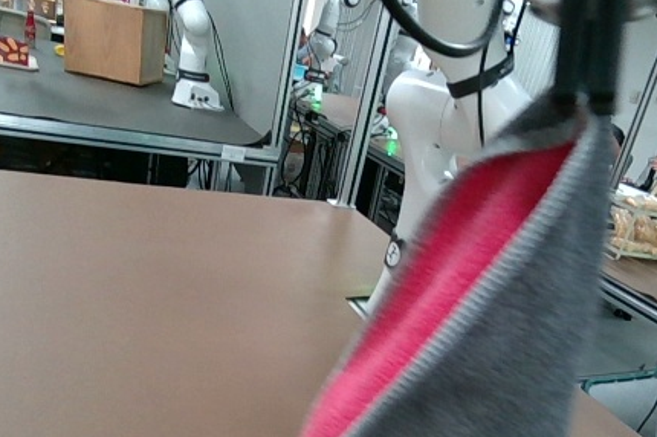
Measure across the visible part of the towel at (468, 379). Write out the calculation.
Actual size ~ 7.1 cm
Edge pixels: (344, 356), (569, 399)
Apparent size = sqrt((569 - 344)**2 + (399 - 356)**2) = 229 px
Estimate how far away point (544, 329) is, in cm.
16.2
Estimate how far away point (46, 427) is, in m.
0.579
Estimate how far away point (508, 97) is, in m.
0.759
